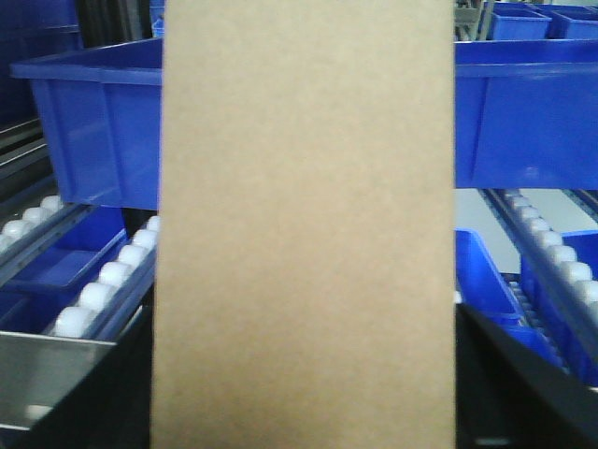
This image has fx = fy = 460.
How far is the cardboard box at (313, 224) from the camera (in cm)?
7.7
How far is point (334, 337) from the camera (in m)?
0.078
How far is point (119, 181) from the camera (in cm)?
55.6
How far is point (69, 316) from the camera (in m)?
0.391
